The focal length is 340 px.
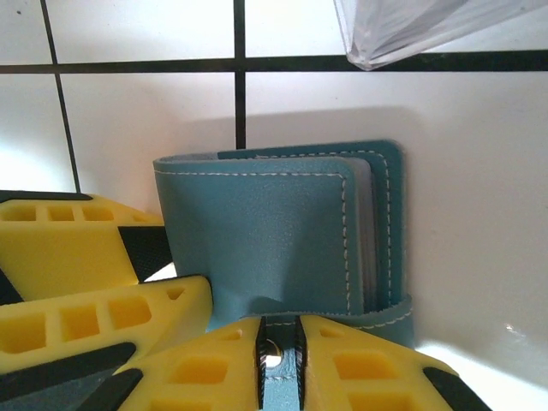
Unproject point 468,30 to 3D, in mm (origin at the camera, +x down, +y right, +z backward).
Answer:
(-37, 41, -70)

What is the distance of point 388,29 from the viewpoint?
7.7 centimetres

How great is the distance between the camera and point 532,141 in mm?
70

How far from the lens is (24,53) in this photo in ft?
0.513

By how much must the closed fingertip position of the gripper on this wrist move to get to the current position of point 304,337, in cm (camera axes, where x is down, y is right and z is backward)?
(-0.5, 0.5, 1.5)

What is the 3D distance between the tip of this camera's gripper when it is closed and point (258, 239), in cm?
2.7

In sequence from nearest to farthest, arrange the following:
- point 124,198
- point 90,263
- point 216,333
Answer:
1. point 216,333
2. point 90,263
3. point 124,198

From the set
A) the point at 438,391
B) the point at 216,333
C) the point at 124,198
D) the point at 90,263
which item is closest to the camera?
the point at 438,391

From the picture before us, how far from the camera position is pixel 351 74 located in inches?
3.32

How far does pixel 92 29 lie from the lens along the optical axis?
0.421ft

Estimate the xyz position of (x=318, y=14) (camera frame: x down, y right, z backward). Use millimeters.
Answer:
(-49, 11, -84)

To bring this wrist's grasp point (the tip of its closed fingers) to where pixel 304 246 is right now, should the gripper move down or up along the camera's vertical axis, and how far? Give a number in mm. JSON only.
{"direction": "up", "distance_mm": 25}

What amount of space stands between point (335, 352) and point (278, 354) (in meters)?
0.032

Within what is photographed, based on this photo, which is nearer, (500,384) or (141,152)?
(500,384)

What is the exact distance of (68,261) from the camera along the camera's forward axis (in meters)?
0.116

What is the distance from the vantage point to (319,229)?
0.082m

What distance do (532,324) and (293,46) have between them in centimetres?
9.1

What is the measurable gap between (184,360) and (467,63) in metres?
0.086

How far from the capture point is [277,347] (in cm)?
9.7

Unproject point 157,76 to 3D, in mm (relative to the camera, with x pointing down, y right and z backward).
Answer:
(-47, -41, -118)

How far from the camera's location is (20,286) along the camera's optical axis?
0.365ft

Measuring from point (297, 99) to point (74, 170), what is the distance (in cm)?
12.5

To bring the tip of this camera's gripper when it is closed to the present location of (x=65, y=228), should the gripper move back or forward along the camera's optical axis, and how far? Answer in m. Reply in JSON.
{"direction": "forward", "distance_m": 0.019}

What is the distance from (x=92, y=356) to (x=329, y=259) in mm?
58

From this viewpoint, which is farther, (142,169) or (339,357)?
(142,169)

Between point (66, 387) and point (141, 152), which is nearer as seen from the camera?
point (66, 387)

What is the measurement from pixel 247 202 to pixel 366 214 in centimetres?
3.1
